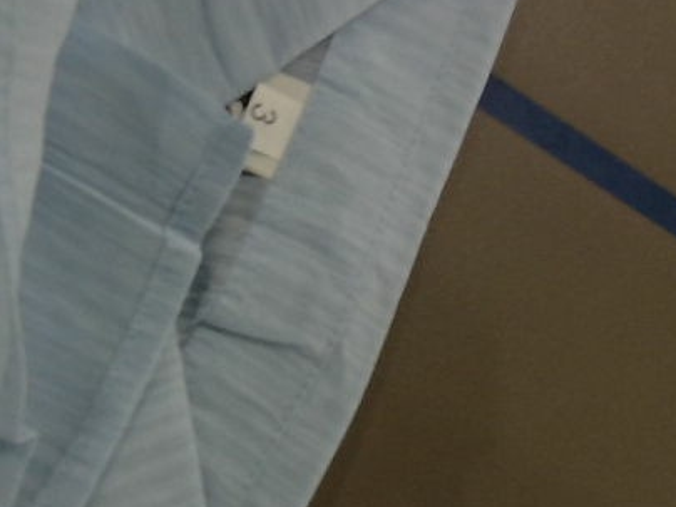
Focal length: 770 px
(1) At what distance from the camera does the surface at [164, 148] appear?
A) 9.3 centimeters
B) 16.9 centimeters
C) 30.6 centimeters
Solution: B)
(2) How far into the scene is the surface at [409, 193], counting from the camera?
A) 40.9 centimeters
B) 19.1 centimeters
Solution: B)
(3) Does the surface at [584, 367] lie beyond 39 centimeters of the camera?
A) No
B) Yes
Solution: A)
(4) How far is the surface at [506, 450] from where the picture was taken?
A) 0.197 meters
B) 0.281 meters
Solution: A)
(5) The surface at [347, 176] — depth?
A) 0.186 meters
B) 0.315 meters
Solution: A)
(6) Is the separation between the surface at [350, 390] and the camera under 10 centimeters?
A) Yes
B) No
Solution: B)
